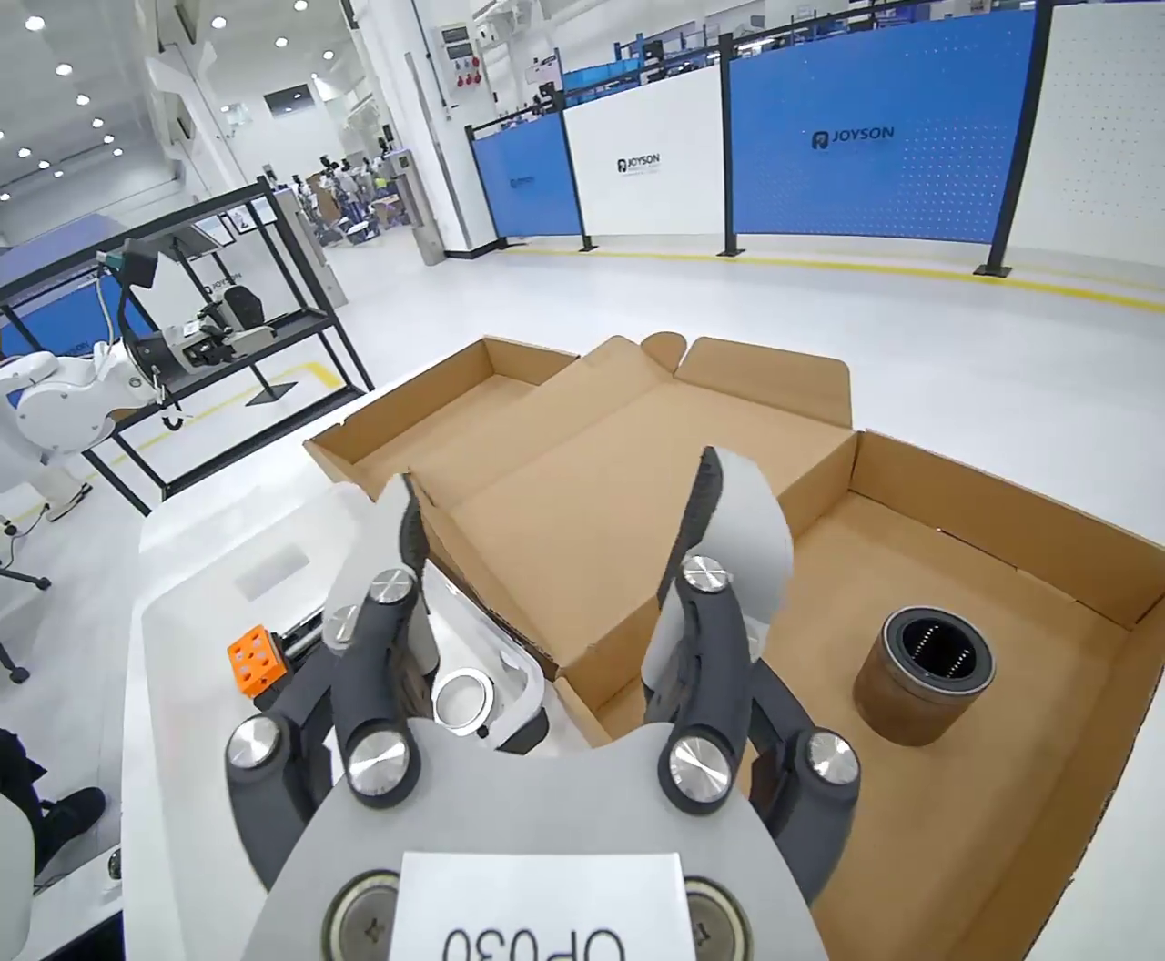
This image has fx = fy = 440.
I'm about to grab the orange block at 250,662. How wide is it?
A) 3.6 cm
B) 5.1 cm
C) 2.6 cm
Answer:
A)
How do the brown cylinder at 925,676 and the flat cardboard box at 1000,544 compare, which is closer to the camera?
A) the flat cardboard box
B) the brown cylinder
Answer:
B)
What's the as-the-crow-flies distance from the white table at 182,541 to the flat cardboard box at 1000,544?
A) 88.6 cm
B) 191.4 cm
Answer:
A)
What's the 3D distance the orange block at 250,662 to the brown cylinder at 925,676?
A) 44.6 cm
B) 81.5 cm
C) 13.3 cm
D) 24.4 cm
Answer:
A)
